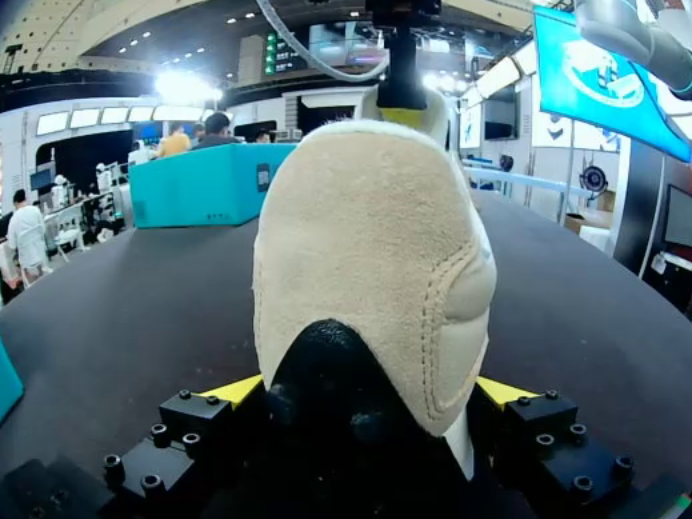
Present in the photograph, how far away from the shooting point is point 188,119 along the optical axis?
5.309 m

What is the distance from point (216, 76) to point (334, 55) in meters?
2.917

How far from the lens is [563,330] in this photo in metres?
0.168

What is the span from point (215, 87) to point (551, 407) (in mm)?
7714

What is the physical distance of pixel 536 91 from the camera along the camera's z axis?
3400 mm

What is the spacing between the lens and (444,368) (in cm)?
6.2

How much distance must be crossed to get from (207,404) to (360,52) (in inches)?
255.42

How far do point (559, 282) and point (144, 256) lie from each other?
0.538 metres

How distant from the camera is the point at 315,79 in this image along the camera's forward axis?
564.9cm

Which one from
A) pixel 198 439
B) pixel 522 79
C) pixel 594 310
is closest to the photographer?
pixel 198 439

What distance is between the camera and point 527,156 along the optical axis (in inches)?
159.79

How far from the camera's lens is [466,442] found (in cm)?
7.8

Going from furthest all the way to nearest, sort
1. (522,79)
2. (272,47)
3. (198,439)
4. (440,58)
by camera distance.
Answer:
(272,47), (440,58), (522,79), (198,439)

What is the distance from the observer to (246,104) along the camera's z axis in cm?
593.2

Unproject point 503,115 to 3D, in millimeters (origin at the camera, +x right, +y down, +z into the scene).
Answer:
(3074, -2966, 4494)

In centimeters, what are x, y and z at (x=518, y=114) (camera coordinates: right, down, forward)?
(324.2, -289.6, 419.3)

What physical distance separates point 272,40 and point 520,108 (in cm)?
565.0

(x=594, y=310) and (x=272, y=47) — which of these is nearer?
(x=594, y=310)

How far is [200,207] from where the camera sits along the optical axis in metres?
0.456

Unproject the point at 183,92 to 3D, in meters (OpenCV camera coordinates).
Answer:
(-3.864, -3.893, 4.920)

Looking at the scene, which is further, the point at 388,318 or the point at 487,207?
the point at 487,207

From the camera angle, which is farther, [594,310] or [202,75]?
[202,75]

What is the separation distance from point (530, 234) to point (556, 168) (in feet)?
13.676
